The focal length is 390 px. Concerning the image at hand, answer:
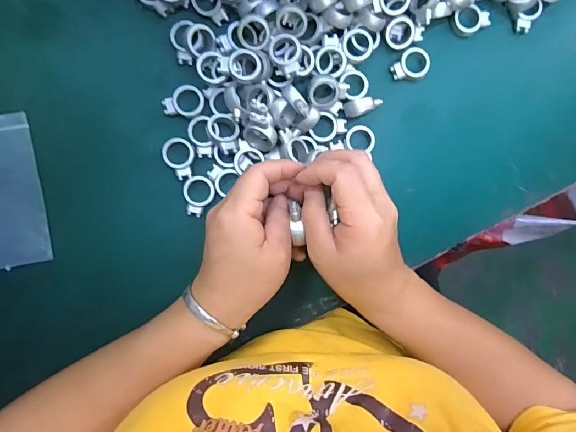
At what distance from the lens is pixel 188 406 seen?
22.8 cm

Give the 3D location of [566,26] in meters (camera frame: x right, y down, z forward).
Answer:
(0.260, -0.177, 0.349)

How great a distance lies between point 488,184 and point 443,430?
0.224 metres

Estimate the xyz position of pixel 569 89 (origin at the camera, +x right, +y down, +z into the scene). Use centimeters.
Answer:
(26.8, -12.0, 35.6)

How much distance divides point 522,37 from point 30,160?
447 millimetres

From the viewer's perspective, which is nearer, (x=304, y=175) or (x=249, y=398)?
(x=249, y=398)

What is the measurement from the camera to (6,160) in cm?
33.8

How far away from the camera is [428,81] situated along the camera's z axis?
34.3 centimetres

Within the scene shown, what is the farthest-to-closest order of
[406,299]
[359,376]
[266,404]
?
1. [406,299]
2. [359,376]
3. [266,404]

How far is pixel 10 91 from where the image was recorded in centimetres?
33.2

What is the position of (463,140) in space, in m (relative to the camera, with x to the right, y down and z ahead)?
(0.161, -0.069, 0.348)

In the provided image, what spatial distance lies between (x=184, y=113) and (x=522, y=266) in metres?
1.017

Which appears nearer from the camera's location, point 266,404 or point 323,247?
point 266,404

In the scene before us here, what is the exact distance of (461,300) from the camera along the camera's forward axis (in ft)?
3.383

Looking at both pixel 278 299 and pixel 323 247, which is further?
pixel 278 299

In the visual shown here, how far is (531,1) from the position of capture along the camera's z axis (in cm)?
33.1

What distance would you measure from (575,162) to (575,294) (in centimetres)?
89.8

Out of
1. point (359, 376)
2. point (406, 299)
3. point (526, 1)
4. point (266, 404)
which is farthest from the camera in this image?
point (526, 1)

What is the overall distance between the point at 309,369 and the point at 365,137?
0.651 feet

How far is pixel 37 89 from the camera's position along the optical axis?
33.4 centimetres

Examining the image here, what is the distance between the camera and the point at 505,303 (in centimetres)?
101.0

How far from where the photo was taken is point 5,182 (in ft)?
1.109

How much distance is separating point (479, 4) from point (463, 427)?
13.71 inches
